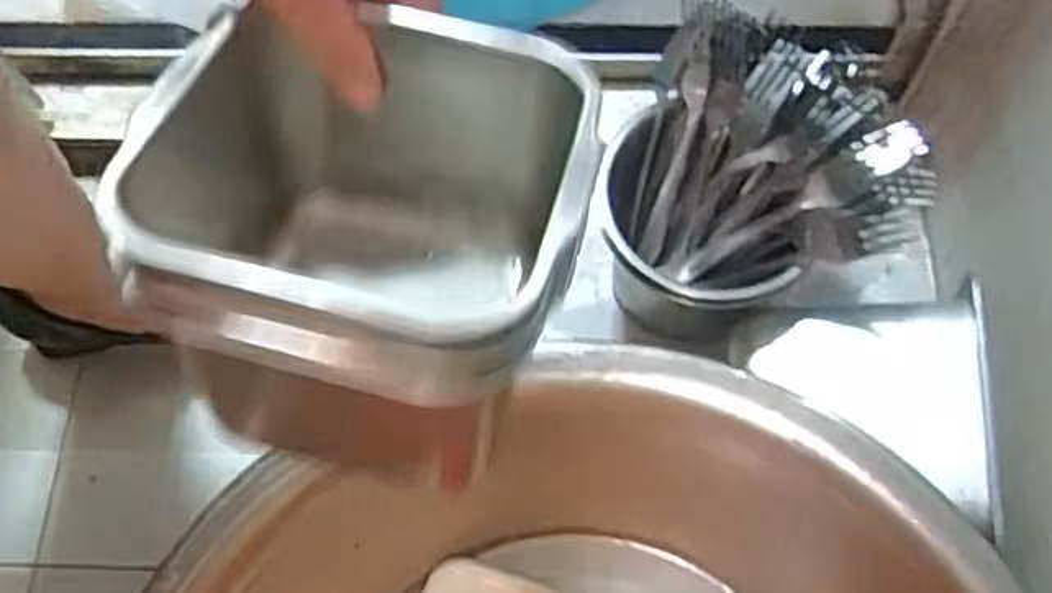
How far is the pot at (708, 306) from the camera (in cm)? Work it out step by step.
Edge pixels: (612, 139), (761, 306)
True size ~ 14.5 cm
Size in pixels = sqrt((761 - 612)**2 + (306 - 139)**2) = 224 px
Focal length ~ 920 px
Distance from the camera = focal length * true size / size in pixels = 920 * 14.5 / 224 = 59.6 cm
